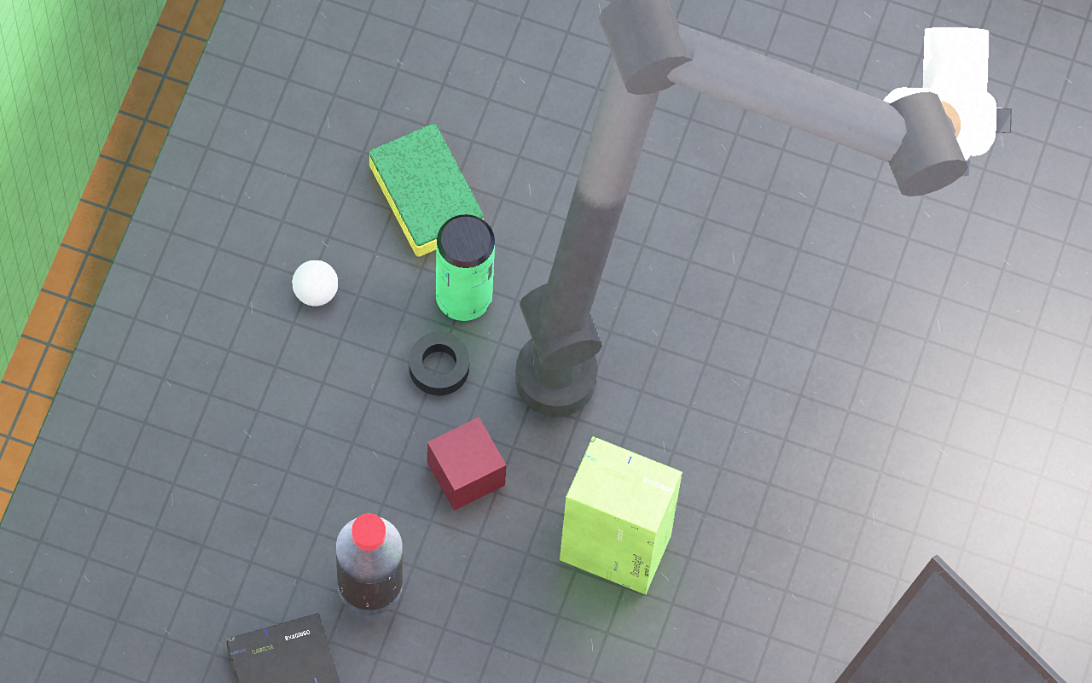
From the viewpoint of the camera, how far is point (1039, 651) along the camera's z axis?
3.754 m

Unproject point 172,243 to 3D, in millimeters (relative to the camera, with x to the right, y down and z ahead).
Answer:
(-352, -92, 3882)

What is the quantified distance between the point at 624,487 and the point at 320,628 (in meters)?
0.315

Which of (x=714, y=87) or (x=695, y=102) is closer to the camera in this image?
(x=714, y=87)

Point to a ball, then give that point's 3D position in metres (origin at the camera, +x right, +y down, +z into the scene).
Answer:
(315, 283), at (-0.214, -0.054, 3.826)

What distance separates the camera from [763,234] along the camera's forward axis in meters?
3.905

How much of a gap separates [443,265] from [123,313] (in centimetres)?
31.9

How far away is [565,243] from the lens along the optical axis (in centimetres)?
354.0

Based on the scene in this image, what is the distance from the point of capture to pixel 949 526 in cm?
379.8

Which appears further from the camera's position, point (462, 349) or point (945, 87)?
point (462, 349)

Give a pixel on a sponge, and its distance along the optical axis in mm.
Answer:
(422, 185), 3879 mm

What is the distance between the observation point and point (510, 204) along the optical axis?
390.8 cm

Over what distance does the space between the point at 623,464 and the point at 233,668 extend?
40.4cm

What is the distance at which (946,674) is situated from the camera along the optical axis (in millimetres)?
3640

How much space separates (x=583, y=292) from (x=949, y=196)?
48.6 centimetres

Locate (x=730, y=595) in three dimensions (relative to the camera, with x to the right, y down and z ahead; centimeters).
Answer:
(16.9, 23.2, 376.6)

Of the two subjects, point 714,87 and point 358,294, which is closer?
point 714,87

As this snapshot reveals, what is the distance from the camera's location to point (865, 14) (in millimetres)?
3997

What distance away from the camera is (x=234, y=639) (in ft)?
12.153
